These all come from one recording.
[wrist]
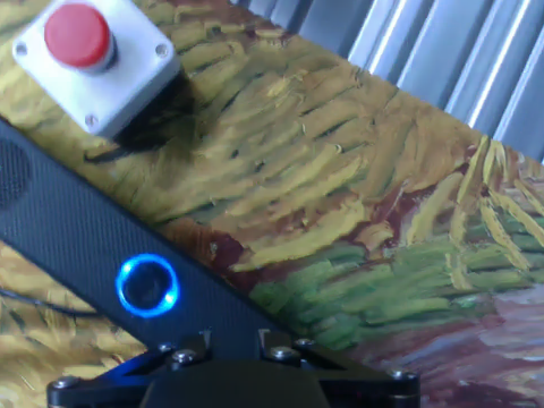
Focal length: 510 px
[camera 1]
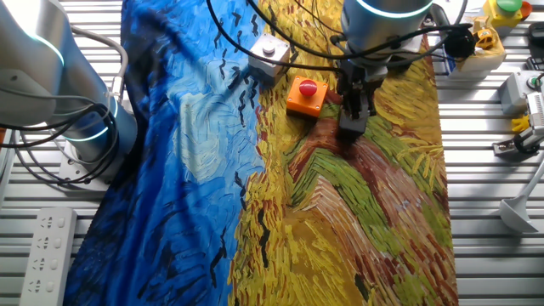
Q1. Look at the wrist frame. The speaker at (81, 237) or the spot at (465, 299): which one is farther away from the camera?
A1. the spot at (465, 299)

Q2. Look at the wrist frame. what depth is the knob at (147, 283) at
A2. 29.7 cm

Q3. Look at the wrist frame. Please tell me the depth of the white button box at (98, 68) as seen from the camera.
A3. 26.6 cm

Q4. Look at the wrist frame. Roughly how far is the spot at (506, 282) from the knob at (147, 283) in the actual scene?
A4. 23.8 cm

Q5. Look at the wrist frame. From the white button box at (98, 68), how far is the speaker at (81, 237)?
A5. 9.8 cm

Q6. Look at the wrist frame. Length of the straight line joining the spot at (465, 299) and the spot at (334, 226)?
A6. 10.1 cm

